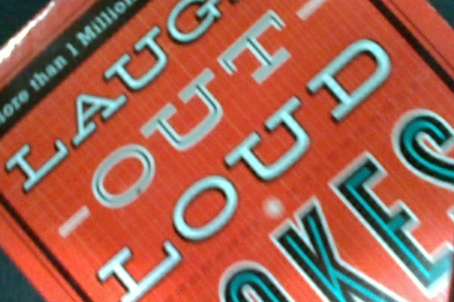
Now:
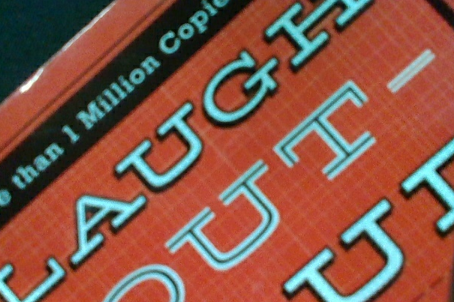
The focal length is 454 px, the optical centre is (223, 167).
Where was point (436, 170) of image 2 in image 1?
[331, 75]
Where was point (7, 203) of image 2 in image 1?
[26, 100]
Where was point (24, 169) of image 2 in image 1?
[38, 75]
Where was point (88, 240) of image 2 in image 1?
[85, 127]
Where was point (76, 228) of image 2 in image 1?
[76, 118]
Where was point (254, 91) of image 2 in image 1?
[204, 18]
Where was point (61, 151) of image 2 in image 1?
[65, 62]
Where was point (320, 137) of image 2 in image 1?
[251, 52]
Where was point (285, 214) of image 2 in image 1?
[226, 108]
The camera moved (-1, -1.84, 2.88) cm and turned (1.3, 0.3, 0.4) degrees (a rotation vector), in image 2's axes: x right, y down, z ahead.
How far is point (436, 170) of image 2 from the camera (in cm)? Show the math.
Match in image 1: (331, 75)
Lens distortion: small
Without the rotation = (331, 75) rotated by (-1.3, -0.3, -0.4) degrees = (327, 85)
Shift in x = 327 - 436 = -109 px
Pixels from centre = 327 - 223 = 104 px
Depth = (focal length * move right - pixels from centre * move ahead) / shift = (454 * (-1) - 104 * 2.88) / (-109) = (-454 - 299.52) / (-109) = -753.52 / (-109) = 6.9 cm
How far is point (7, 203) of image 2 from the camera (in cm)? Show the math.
Match in image 1: (26, 100)
Lens distortion: small
Without the rotation = (26, 100) rotated by (-1.3, -0.3, -0.4) degrees = (23, 112)
Shift in y = 112 - 203 = -91 px
Pixels from centre = 112 - 167 = -55 px
Depth = (focal length * move down - pixels from centre * move ahead) / shift = (454 * (-1.84) - (-55) * 2.88) / (-91) = (-835.36 - (-158.4)) / (-91) = -676.96 / (-91) = 7.4 cm
